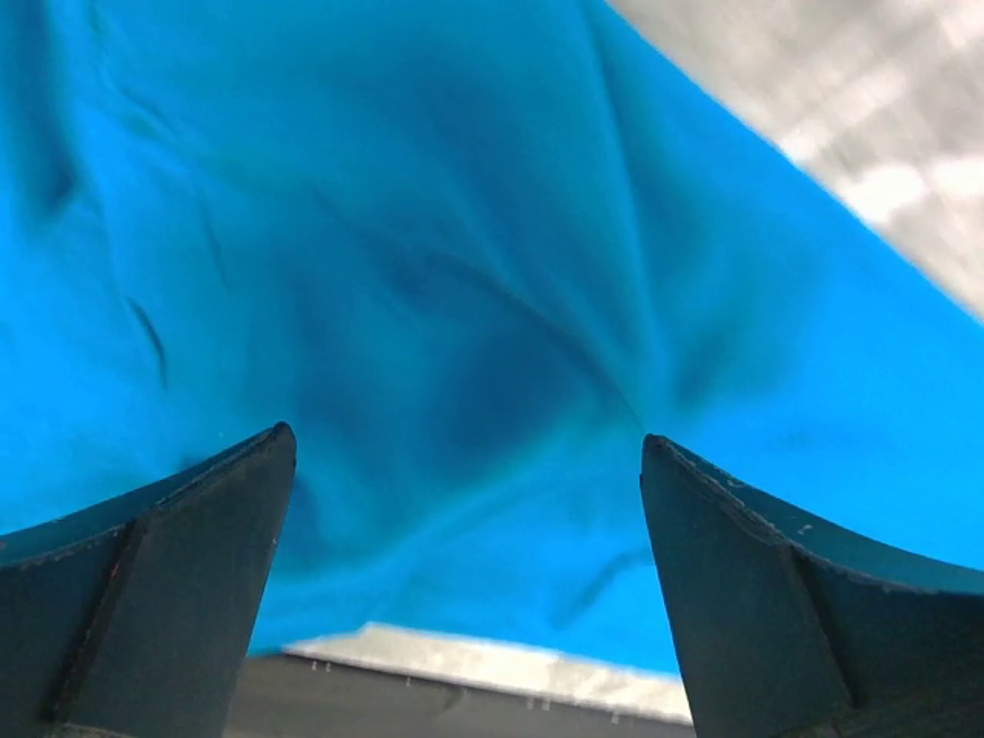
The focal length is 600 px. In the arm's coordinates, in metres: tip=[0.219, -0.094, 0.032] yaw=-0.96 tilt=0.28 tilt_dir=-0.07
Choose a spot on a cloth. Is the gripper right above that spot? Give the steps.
Cloth: pixel (458, 239)
Going straight down, the gripper lands at: (454, 384)
Gap right in the picture ≈ 0.003 m
Gap up in the picture ≈ 0.044 m
Picture right, in the arm's axes = (cos(yaw), sin(yaw)) = (cos(-0.96), sin(-0.96)) = (0.574, -0.819)
Picture up, in the arm's axes = (-sin(yaw), cos(yaw)) = (0.819, 0.574)
Move = gap right · picture right + gap up · picture up = 0.003 · (0.574, -0.819) + 0.044 · (0.819, 0.574) = (0.038, 0.023) m
Target = tip + move = (0.219, -0.094) + (0.038, 0.023) = (0.257, -0.071) m
Length of the move = √(0.038² + 0.023²) = 0.044 m
Lined up (within 0.02 m)? 0.044 ≥ 0.02, so no
